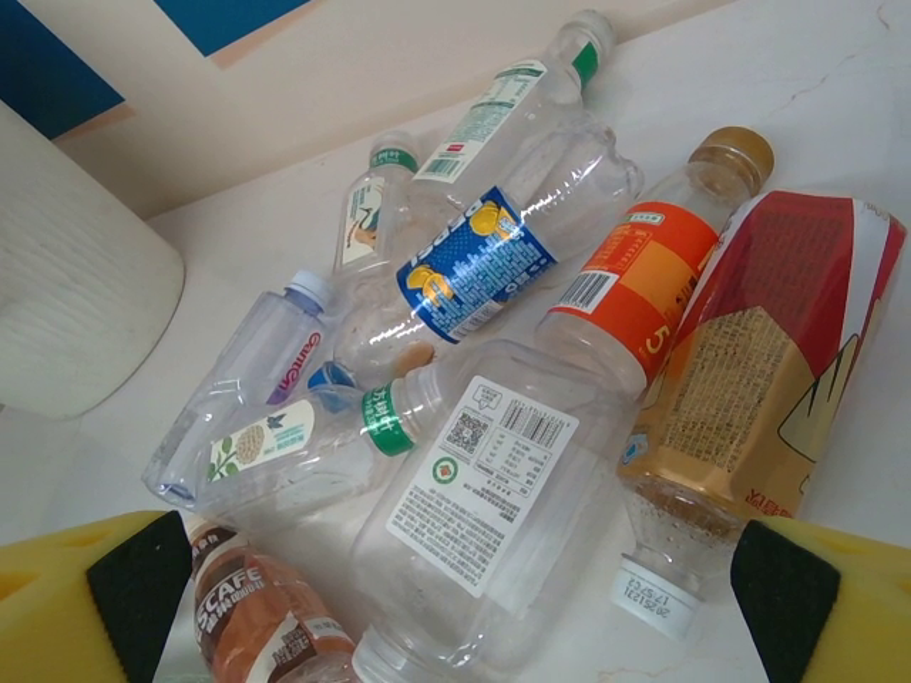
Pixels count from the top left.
Which direction in the image, down or up, should the white label at 470,497 be moved toward the orange-label bottle at 634,288? up
left or right: which way must the orange-label bottle at 634,288 shift to be centred horizontally in the frame? left
Consider the white label at 470,497. Is the orange-label bottle at 634,288 to its right or its left in the image? right
